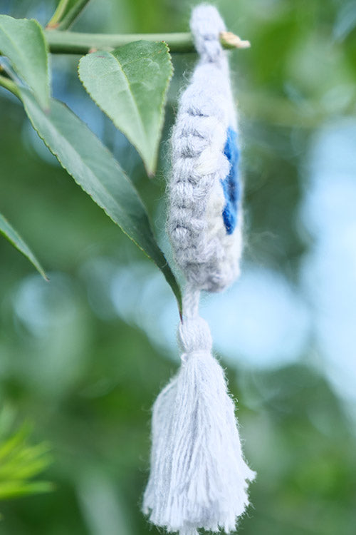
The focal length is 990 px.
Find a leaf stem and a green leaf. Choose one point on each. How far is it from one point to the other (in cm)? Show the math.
Leaf stem: at (117, 40), depth: about 26.7 cm
Green leaf: at (97, 175), depth: about 25.9 cm
Gap across the image: about 3.7 cm
Depth gap = 26.7 - 25.9 = 0.8 cm
Distance = sqrt(gap across the image^2 + depth gap^2) = sqrt(3.7^2 + 0.8^2) = 3.8 cm
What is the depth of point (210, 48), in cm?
27.1
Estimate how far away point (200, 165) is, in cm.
24.4
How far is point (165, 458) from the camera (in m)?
0.255
